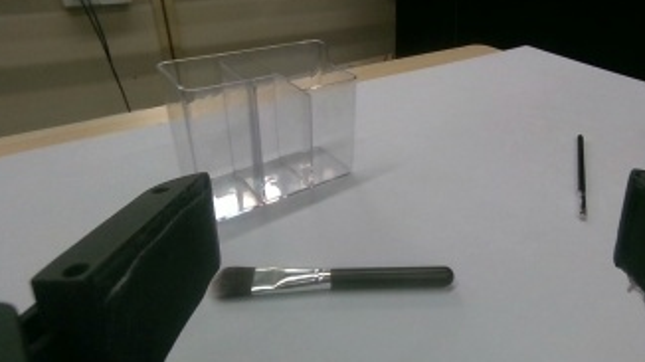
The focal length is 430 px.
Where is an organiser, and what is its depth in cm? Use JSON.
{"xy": [262, 103], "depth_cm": 28.4}
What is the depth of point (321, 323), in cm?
23.6
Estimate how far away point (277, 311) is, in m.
0.241
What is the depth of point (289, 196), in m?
0.335
